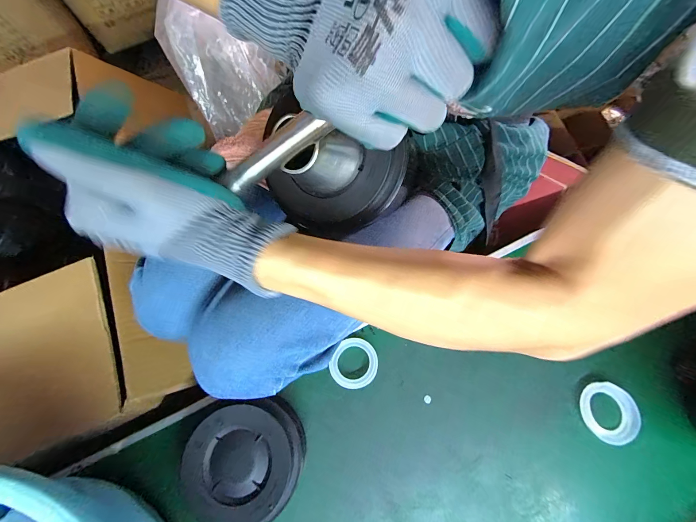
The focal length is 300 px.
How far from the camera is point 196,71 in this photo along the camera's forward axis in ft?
1.641

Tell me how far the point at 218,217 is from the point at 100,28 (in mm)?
1710

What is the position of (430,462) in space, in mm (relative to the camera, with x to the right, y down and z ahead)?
(92, 223, 334)

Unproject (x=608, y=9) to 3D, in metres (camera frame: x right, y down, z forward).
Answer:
(0.097, -0.093, 0.112)

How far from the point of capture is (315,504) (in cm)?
32.4

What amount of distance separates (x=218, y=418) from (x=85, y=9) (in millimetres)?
1702

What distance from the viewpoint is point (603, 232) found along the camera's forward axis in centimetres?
13.1

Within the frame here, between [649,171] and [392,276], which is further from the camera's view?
[392,276]

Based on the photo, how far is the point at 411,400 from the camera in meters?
0.356

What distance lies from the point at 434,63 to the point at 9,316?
1.791 feet

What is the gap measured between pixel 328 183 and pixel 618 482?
0.435 m

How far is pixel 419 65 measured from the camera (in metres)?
0.136

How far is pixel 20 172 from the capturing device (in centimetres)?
52.3

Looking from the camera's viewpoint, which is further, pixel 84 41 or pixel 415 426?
pixel 84 41

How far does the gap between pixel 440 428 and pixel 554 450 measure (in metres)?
0.127

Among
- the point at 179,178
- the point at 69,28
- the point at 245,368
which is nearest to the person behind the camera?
the point at 179,178

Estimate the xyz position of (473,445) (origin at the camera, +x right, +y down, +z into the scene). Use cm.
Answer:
(14.0, 20.6, 33.6)

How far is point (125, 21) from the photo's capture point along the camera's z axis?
1274 mm

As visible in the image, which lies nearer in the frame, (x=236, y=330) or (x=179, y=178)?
(x=179, y=178)

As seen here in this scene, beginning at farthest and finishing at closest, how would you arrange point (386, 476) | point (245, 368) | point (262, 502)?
point (386, 476) > point (262, 502) > point (245, 368)

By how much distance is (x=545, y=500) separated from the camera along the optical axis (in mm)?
318

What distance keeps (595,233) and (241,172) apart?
201 millimetres

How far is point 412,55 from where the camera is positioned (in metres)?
0.131
